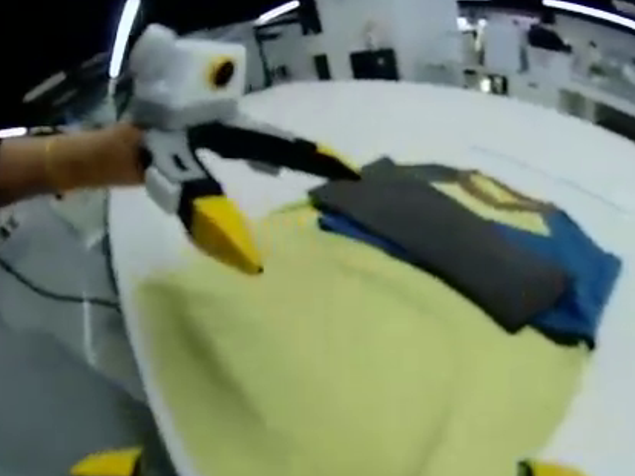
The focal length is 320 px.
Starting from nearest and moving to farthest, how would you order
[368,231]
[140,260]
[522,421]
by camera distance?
[522,421], [368,231], [140,260]

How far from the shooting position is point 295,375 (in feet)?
0.672

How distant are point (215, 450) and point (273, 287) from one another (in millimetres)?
153

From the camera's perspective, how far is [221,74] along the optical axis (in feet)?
0.680

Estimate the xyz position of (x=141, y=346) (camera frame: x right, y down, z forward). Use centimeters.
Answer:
(-16.8, 9.4, 25.9)

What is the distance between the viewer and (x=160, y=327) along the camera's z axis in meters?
0.274

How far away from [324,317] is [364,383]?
6.8 centimetres

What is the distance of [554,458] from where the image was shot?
4.54 inches

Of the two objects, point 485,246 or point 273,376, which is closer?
point 273,376

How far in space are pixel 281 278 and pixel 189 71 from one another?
0.197 m

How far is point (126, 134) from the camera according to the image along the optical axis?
0.703ft

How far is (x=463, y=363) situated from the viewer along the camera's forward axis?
18.7 centimetres

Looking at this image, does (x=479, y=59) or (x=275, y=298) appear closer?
(x=275, y=298)

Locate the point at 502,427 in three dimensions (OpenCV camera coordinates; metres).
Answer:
(0.110, 0.105, 0.142)

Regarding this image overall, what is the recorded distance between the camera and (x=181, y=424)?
185 millimetres

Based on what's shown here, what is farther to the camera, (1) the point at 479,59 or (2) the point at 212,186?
(1) the point at 479,59

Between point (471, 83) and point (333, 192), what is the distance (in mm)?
3011

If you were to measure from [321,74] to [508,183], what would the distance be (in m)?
2.996

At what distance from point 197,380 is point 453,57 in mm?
2720

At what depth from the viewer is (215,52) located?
0.191m

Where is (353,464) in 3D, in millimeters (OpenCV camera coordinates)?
(20, 124, 146)

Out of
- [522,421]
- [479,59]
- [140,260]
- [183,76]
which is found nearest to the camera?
[522,421]

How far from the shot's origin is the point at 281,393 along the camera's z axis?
19.4 centimetres
